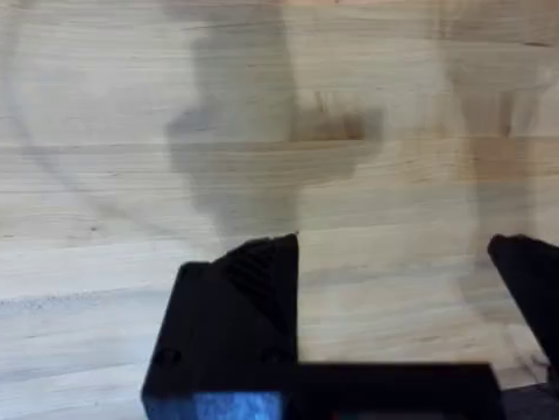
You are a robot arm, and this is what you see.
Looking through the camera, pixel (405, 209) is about 0.45 meters away.
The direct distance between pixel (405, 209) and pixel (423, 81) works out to 0.13 meters.
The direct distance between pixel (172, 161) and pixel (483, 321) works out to 0.42 meters.
